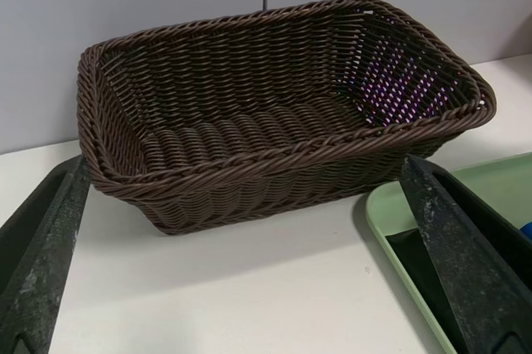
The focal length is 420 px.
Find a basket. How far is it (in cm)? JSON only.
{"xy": [255, 114], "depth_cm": 44.5}
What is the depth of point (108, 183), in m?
0.266
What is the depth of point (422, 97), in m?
0.355
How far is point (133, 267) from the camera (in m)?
0.337
